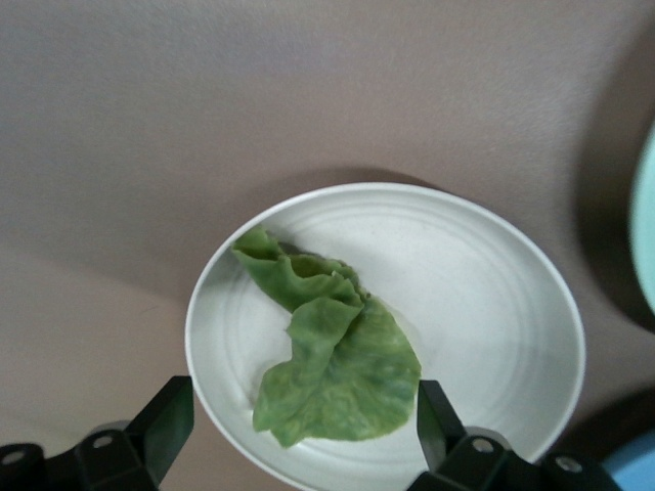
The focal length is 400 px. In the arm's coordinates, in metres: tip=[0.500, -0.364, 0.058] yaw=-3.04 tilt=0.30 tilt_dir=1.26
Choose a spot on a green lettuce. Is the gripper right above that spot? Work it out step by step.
Green lettuce: pixel (346, 384)
Where the gripper would land: (316, 357)
Error right in the image ≈ 0.014 m
Error up in the image ≈ -0.023 m
Image right, in the arm's axes = (cos(yaw), sin(yaw)) = (cos(-3.04), sin(-3.04)) = (-0.995, -0.101)
Image up, in the arm's axes = (-sin(yaw), cos(yaw)) = (0.101, -0.995)
Move = error right * image right + error up * image up = 0.014 * (-0.995, -0.101) + (-0.023) * (0.101, -0.995) = (-0.016, 0.021) m
Goal = tip + move = (0.500, -0.364) + (-0.016, 0.021) = (0.484, -0.343) m
Length of the move = sqrt((-0.016)^2 + 0.021^2) = 0.026 m
Lined up (within 0.02 m)? 0.026 >= 0.02, so no
